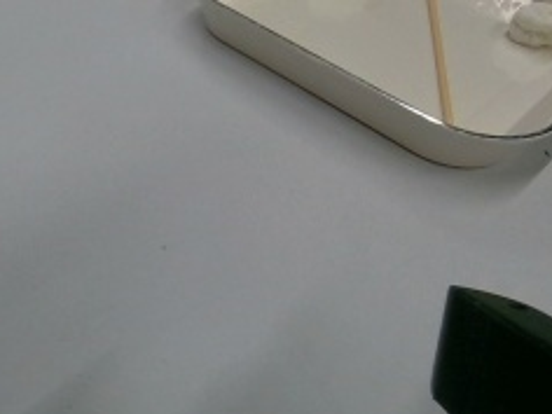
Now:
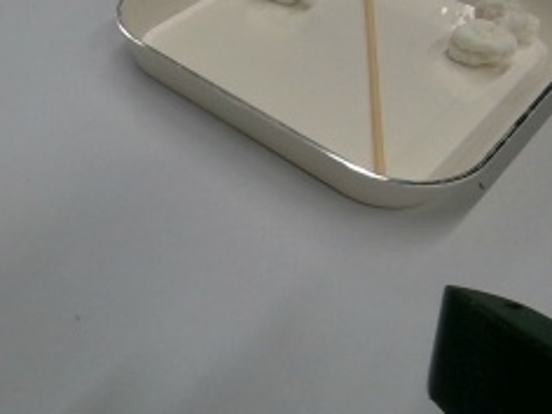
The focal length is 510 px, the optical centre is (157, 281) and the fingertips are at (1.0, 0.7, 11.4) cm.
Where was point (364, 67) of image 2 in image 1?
[429, 42]
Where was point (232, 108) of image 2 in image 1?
[309, 66]
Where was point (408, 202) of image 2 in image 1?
[479, 161]
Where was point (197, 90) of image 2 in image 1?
[274, 49]
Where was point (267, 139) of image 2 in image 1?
[340, 96]
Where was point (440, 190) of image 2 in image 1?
[513, 148]
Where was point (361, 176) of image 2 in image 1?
[435, 127]
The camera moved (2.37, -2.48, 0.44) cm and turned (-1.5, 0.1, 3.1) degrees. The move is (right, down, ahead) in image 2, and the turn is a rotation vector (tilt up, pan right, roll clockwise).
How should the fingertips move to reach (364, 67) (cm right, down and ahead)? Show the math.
Same point in image 1: (429, 42)
Lens distortion: small
With the camera's turn undone = (429, 42) rotated by (1.5, -0.1, -3.1) degrees = (418, 11)
Disparity in y = 11 - 67 = -56 px
Pixels from centre = 11 - 281 = -270 px
Depth = (focal length × move down - pixels from centre × move ahead) / disparity = (510 × (-2.48) - (-270) × 0.44) / (-56) = (-1264.8 - (-118.8)) / (-56) = -1146 / (-56) = 20.5 cm
Right of the camera = (x - centre x) × depth / focal length = (364 - 157) × 20.5 / 510 = 8.3 cm
Down from the camera = (y - centre y) × depth / focal length = (67 - 281) × 20.5 / 510 = -8.6 cm
Offset = (right, down, depth) - fingertips = (8.3, -8.6, 20.5) - (1.0, 0.7, 11.4) = (7.3, -9.3, 9.1) cm
Is that point where the fingertips would close? no
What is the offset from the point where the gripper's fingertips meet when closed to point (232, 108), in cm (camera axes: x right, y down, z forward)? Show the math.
Same point in image 1: (309, 66)
Lens distortion: small
With the camera's turn undone = (309, 66) rotated by (1.5, -0.1, -3.1) degrees = (297, 42)
Disparity in y = 42 - 108 = -66 px
Pixels from centre = 42 - 281 = -239 px
Depth = (focal length × move down - pixels from centre × move ahead) / disparity = (510 × (-2.48) - (-239) × 0.44) / (-66) = (-1264.8 - (-105.16)) / (-66) = -1159.64 / (-66) = 17.6 cm
Right of the camera = (x - centre x) × depth / focal length = (232 - 157) × 17.6 / 510 = 2.6 cm
Down from the camera = (y - centre y) × depth / focal length = (108 - 281) × 17.6 / 510 = -6.0 cm
Offset = (right, down, depth) - fingertips = (2.6, -6.0, 17.6) - (1.0, 0.7, 11.4) = (1.6, -6.7, 6.2) cm
Is that point where the fingertips would close? no
